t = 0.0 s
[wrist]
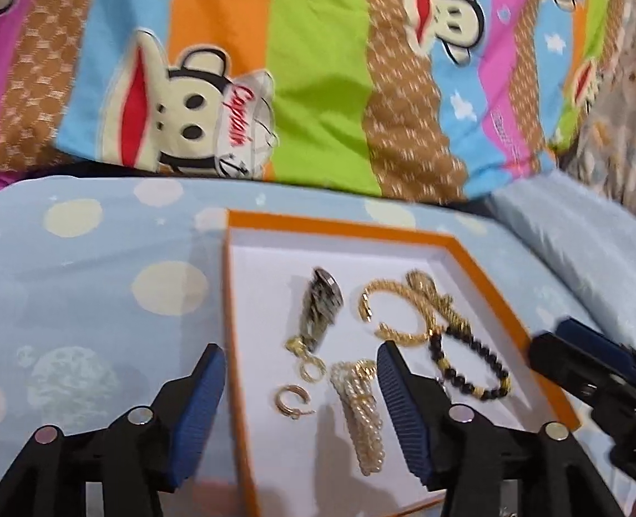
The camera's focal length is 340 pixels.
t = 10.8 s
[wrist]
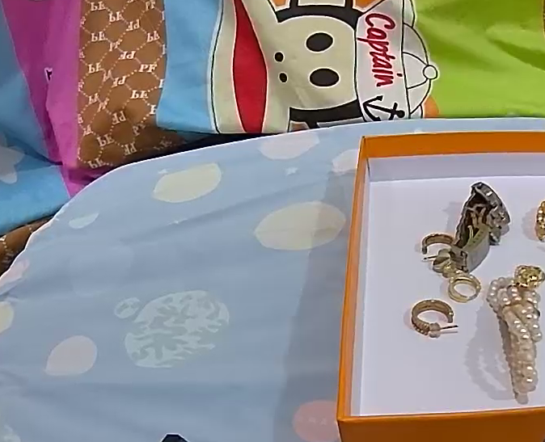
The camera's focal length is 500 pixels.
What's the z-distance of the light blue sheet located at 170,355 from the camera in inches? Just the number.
8.2

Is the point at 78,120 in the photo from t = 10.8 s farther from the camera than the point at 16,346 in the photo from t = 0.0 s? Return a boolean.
true

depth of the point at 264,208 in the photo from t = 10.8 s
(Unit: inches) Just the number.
11.8

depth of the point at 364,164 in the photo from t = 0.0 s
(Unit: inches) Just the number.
17.9

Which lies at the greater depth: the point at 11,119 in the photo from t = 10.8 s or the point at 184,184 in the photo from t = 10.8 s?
point at 11,119 in the photo from t = 10.8 s

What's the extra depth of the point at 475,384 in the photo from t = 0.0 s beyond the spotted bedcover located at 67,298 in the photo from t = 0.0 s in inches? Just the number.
1.6

